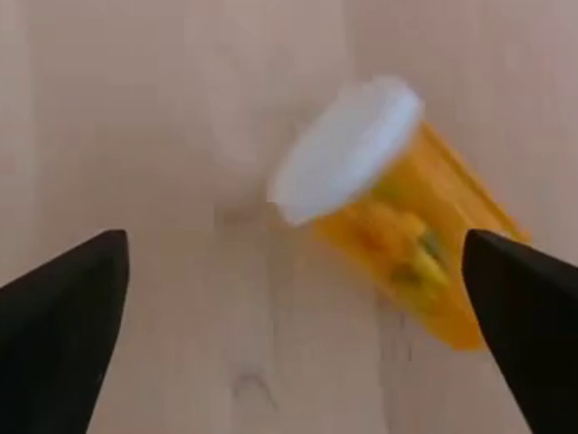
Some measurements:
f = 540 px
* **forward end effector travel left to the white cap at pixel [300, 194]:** 2.9 centimeters
